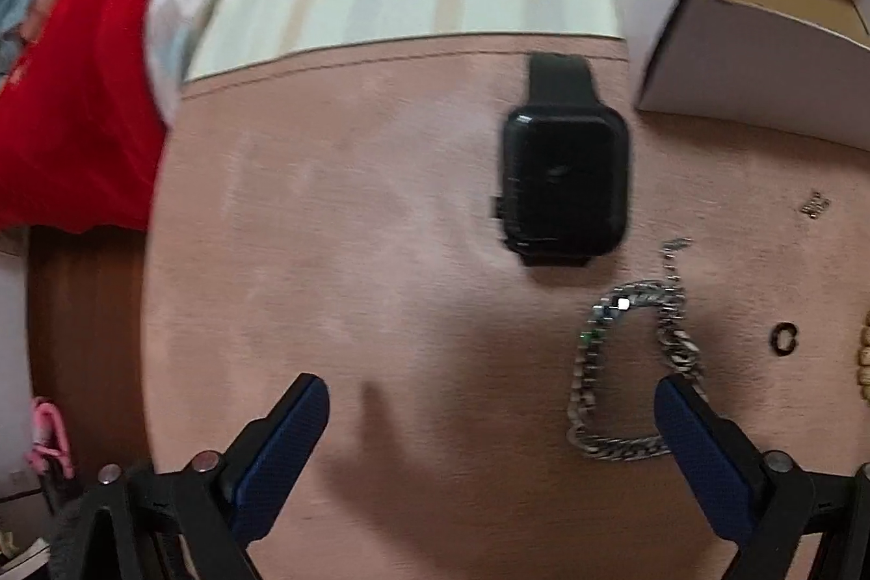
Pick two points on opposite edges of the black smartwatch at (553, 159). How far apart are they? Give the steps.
Physical size: about 3.1 cm
Opposite edges: (499, 156), (630, 165)
Size in the image = sqrt((630 - 499)^2 + (165 - 156)^2) = 131 px
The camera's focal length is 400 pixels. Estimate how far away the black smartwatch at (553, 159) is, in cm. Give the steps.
Distance = focal length * physical size / size in the image = 400 * 3.1 / 131 = 9.5 cm
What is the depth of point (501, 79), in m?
0.141
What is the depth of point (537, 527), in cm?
12.2
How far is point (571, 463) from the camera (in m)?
0.124
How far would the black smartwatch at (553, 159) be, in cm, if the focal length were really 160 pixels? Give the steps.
Distance = focal length * physical size / size in the image = 160 * 3.1 / 131 = 3.8 cm
